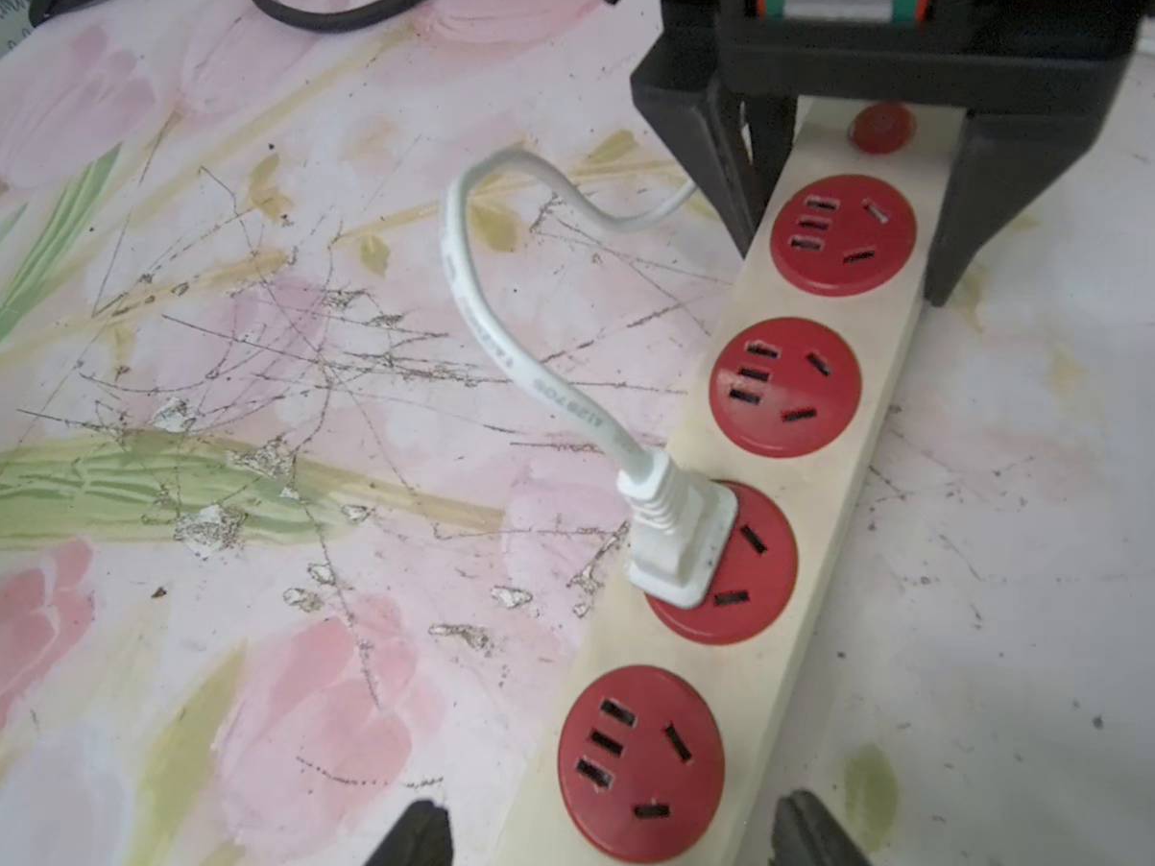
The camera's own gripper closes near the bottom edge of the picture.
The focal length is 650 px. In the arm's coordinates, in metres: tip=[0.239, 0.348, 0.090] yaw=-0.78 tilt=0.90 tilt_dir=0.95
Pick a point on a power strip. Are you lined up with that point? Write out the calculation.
Power strip: at (779, 471)
Where the gripper would land if it went straight down: (649, 817)
Error right in the image ≈ 0.033 m
Error up in the image ≈ 0.072 m
Image right, in the arm's axes = (cos(yaw), sin(yaw)) = (cos(-0.78), sin(-0.78)) = (0.711, -0.703)
Image up, in the arm's axes = (-sin(yaw), cos(yaw)) = (0.703, 0.711)
Move = error right × image right + error up × image up = 0.033 × (0.711, -0.703) + 0.072 × (0.703, 0.711) = (0.074, 0.028) m
Goal = tip + move = (0.239, 0.348) + (0.074, 0.028) = (0.313, 0.376) m
Length of the move = √(0.074² + 0.028²) = 0.079 m
Lined up (within 0.02 m)? 0.079 ≥ 0.02, so no
